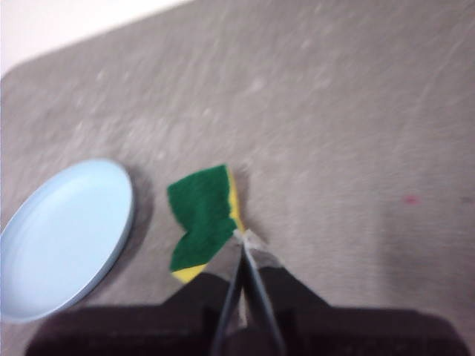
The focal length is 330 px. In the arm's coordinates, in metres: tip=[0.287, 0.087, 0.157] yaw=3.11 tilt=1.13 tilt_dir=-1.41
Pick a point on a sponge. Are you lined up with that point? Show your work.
Sponge: at (202, 198)
Going straight down, the gripper lands at: (317, 345)
Gap right in the picture ≈ -0.083 m
Gap up in the picture ≈ 0.124 m
Picture right, in the arm's axes = (cos(yaw), sin(yaw)) = (cos(3.11), sin(3.11)) = (-1.000, 0.032)
Picture up, in the arm's axes = (-sin(yaw), cos(yaw)) = (-0.032, -1.000)
Move = gap right * picture right + gap up * picture up = -0.083 * (-1.000, 0.032) + 0.124 * (-0.032, -1.000) = (0.079, -0.127) m
Target = tip + move = (0.287, 0.087) + (0.079, -0.127) = (0.366, -0.040) m
Distance to move = sqrt(0.079^2 + (-0.127)^2) = 0.150 m
Lined up (within 0.02 m)? 0.150 >= 0.02, so no
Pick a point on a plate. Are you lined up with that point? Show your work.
Plate: at (64, 237)
Going straight down, the gripper lands at: (317, 345)
Gap right in the picture ≈ -0.287 m
Gap up in the picture ≈ 0.145 m
Picture right, in the arm's axes = (cos(yaw), sin(yaw)) = (cos(3.11), sin(3.11)) = (-1.000, 0.032)
Picture up, in the arm's axes = (-sin(yaw), cos(yaw)) = (-0.032, -1.000)
Move = gap right * picture right + gap up * picture up = -0.287 * (-1.000, 0.032) + 0.145 * (-0.032, -1.000) = (0.282, -0.154) m
Target = tip + move = (0.287, 0.087) + (0.282, -0.154) = (0.569, -0.067) m
Distance to move = sqrt(0.282^2 + (-0.154)^2) = 0.321 m
Lined up (within 0.02 m)? 0.321 >= 0.02, so no
